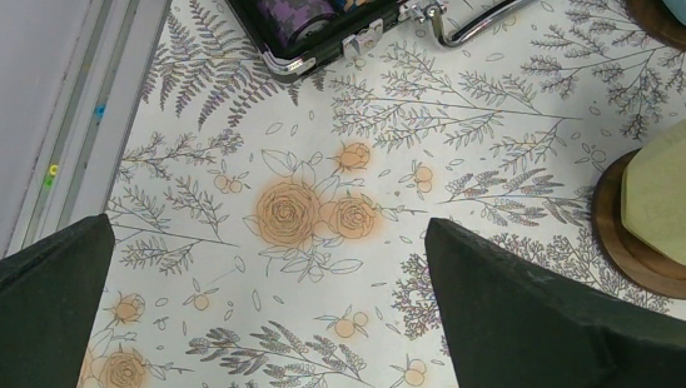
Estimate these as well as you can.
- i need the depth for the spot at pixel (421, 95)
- 35.7cm
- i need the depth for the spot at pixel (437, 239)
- 14.8cm
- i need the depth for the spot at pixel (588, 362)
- 8.3cm
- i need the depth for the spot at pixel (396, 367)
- 32.6cm
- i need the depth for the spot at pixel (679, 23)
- 36.0cm
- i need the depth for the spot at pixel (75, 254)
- 11.5cm
